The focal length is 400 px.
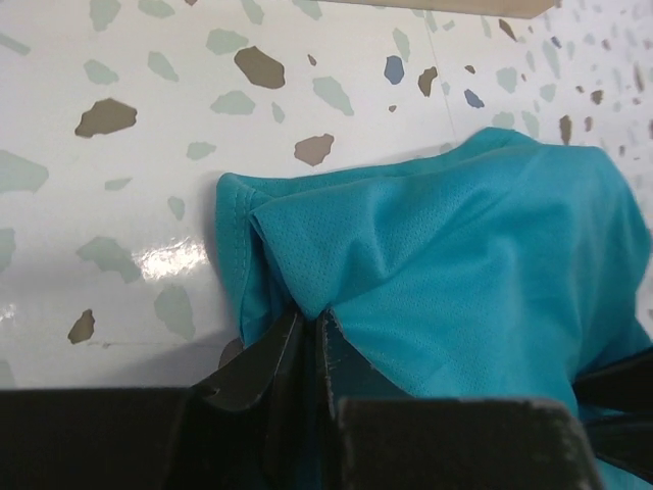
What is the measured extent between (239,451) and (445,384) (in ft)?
0.440

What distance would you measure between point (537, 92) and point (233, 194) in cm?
22.0

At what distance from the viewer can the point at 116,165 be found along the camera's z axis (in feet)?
0.424

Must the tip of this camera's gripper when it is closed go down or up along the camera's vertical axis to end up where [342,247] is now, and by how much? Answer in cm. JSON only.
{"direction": "up", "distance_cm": 2.5}

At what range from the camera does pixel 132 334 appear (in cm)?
12.7

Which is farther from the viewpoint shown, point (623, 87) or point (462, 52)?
point (623, 87)

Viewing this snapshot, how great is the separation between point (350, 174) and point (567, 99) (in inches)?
7.83

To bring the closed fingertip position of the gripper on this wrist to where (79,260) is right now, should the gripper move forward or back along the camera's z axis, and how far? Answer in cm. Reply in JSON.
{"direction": "back", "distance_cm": 2.7}

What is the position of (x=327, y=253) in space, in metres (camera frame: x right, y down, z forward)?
(-0.002, 0.002, 0.139)

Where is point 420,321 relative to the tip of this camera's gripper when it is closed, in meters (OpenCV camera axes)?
(0.044, 0.006, 0.016)

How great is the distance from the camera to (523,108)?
0.247 meters

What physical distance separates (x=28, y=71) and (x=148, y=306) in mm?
80

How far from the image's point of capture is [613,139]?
30.2 cm

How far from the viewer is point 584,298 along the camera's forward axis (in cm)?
21.0

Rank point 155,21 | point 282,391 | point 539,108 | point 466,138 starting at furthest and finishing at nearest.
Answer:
point 539,108, point 466,138, point 155,21, point 282,391

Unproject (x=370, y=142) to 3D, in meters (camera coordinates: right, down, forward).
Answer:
(0.017, -0.049, 0.183)

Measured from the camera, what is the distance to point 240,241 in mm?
140

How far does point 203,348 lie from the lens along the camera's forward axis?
137mm

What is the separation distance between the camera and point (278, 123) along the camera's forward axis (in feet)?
0.526

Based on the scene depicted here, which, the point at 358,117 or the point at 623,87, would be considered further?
the point at 623,87

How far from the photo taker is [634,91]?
0.328 meters

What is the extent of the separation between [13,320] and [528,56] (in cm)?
29.7

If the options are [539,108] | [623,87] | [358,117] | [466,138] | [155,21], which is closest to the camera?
[155,21]

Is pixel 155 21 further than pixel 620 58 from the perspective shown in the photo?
No

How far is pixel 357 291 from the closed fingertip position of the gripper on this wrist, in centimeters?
2.0

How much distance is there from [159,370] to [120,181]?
6.3cm

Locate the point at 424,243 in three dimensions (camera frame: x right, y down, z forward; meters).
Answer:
(0.036, -0.002, 0.158)
